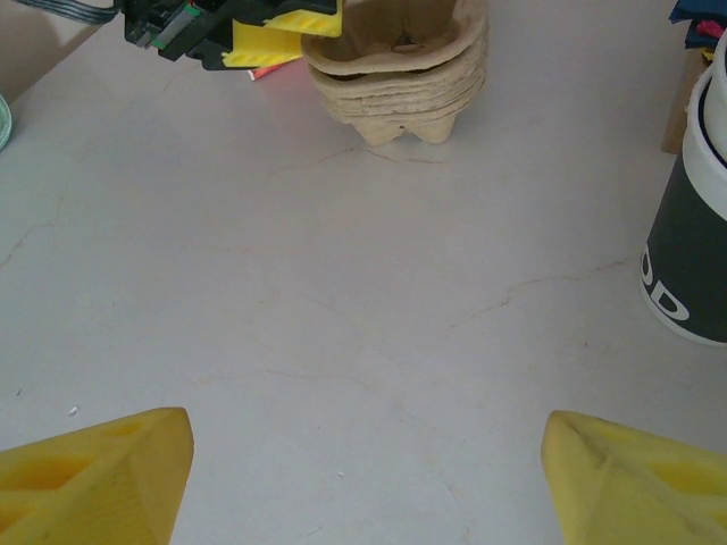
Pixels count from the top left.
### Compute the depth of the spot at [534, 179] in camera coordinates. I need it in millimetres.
About 272 mm

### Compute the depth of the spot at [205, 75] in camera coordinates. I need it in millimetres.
About 415 mm

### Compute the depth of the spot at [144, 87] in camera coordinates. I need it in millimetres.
About 430 mm

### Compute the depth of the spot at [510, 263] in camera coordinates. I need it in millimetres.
About 249 mm

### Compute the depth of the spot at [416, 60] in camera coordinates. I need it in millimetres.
About 229 mm

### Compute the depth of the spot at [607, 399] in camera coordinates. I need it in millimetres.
About 204 mm

